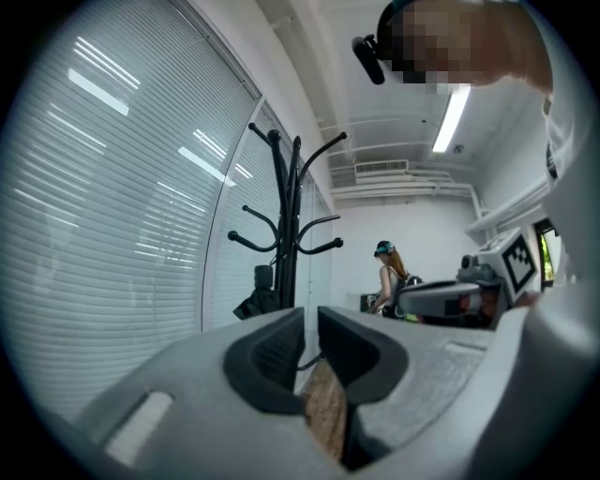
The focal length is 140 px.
I'd like the distance from the camera to the spot at pixel <425, 254>. [meters] Roughly is fine.
Answer:
~2.2 meters
Tell me if the spot at pixel <359, 179> is beyond 1 meter from the camera. Return a boolean.
Answer:
true
How far does the camera sit from the spot at pixel <378, 215> (meters)? Roughly is fine.
Answer:
~2.7 meters
Distance from the spot at pixel <378, 215> to the spot at pixel <246, 328> (meters)? Roughly is fine.
Answer:
~3.1 meters
